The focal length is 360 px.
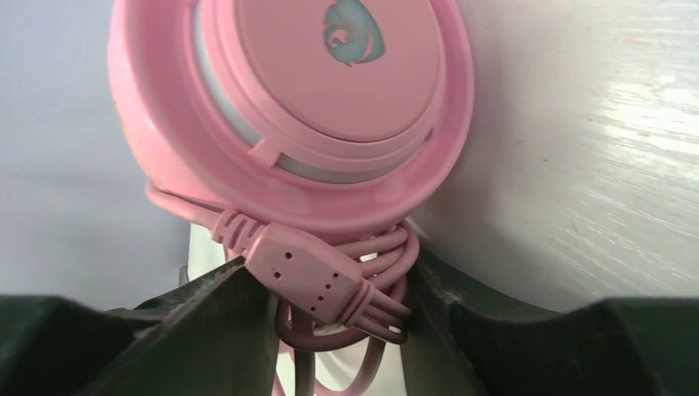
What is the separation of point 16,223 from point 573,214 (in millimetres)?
722

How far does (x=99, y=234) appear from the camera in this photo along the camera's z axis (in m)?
0.608

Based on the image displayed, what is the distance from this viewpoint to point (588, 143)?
9.0 cm

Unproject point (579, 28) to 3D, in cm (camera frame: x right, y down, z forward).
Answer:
(6.0, -4.4, 9.1)

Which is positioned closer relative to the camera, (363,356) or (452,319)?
(452,319)

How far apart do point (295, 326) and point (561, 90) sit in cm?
9.6

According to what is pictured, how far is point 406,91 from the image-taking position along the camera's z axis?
0.287 feet

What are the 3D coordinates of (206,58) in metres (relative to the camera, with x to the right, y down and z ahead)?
(-0.030, -0.029, 0.075)

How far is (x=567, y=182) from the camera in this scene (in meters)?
0.094

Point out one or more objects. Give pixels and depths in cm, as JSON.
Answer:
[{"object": "pink ear cup", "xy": [329, 82], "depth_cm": 7.9}]

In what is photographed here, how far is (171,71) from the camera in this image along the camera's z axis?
0.075 m

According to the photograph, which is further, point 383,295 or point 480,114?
point 480,114

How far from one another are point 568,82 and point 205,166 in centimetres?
9.4

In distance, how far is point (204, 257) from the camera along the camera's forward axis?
1.631ft

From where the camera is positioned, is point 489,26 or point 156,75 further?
point 489,26

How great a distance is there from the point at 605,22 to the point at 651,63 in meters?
0.016

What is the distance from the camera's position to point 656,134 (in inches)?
3.09

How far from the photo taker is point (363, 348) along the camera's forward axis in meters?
0.174
